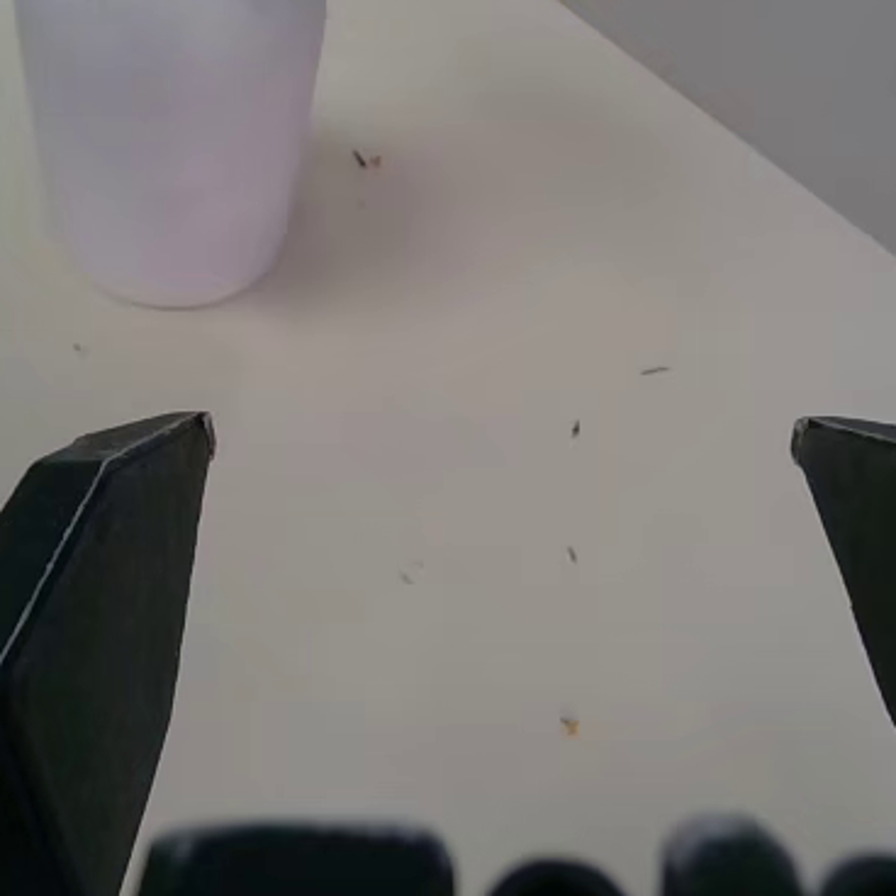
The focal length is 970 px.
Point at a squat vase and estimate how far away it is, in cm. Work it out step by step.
Location: (171, 59)
Edges: (22, 53), (323, 35)
Size in pixels = sqrt((323 - 22)**2 + (53 - 35)**2) = 302 px
Actual size ~ 7.6 cm
Depth = focal length * actual size / size in pixels = 970 * 7.6 / 302 = 24.4 cm
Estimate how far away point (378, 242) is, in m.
0.350
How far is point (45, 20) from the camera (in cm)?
22.9
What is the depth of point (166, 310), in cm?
30.8
